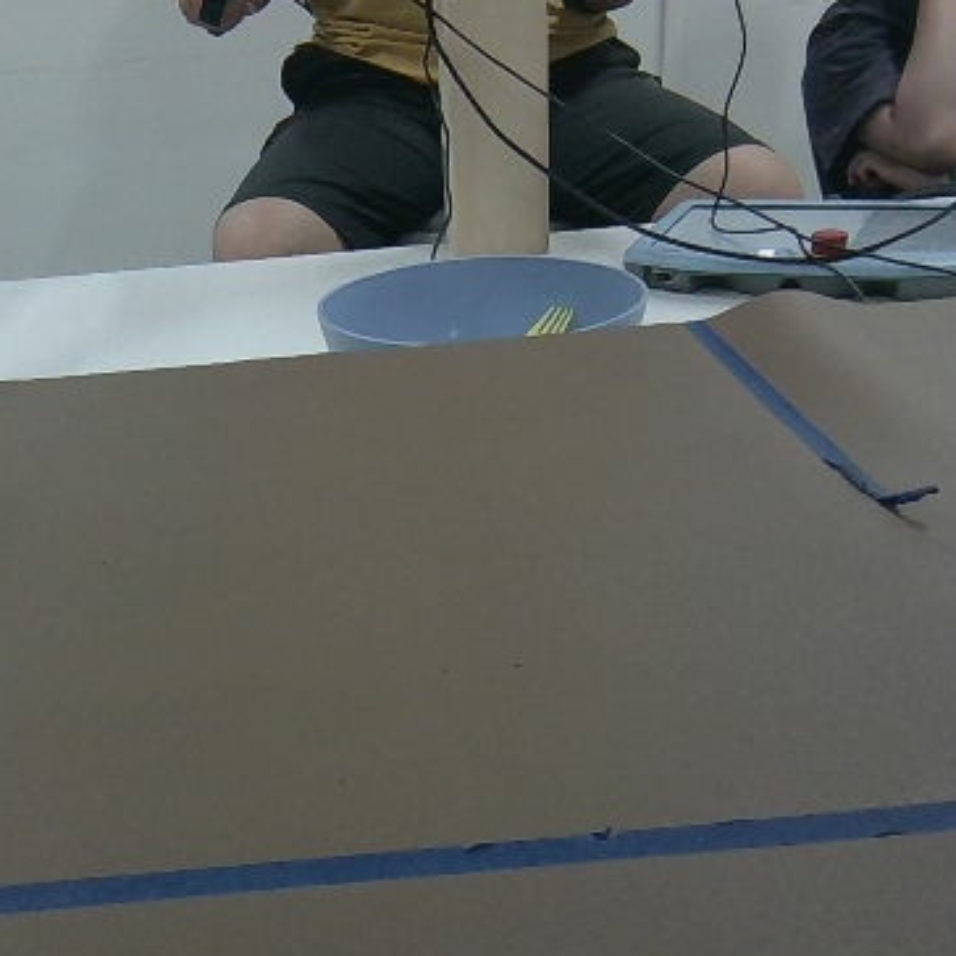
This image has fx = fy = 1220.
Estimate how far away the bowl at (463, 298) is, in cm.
74.4
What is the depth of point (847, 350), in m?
0.58
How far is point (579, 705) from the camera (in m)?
0.34
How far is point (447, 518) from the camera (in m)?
0.45
